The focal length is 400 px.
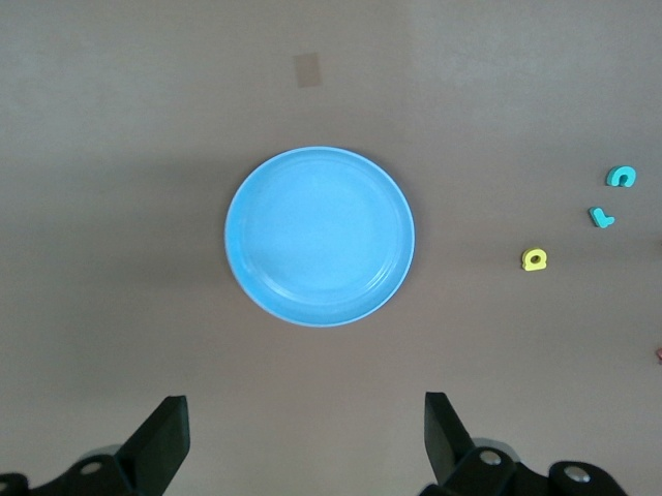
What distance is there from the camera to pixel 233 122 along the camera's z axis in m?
0.40

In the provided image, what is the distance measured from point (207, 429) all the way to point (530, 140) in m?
0.52

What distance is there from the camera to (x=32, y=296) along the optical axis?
46.2 cm

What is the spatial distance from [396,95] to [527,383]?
15.30 inches

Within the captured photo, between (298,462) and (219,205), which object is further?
(298,462)

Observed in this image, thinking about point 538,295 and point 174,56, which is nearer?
point 174,56

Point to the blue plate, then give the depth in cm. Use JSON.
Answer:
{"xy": [322, 236], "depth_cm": 43.9}

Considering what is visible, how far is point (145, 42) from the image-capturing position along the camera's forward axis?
37.8cm

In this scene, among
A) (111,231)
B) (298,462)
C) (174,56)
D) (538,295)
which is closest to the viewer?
(174,56)

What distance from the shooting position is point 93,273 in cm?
45.4

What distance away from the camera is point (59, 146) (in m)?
0.41

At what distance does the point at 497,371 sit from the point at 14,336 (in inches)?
23.28

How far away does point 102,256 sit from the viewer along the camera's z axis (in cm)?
44.7

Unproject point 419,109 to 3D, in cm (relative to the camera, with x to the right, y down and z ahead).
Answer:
(8.5, -14.4, 40.1)

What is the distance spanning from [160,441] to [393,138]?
35.4 cm

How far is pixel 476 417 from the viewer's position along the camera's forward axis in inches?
20.61

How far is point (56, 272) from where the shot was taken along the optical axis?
45.3 centimetres

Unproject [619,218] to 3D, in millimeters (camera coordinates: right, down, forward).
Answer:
(315, -38, 439)
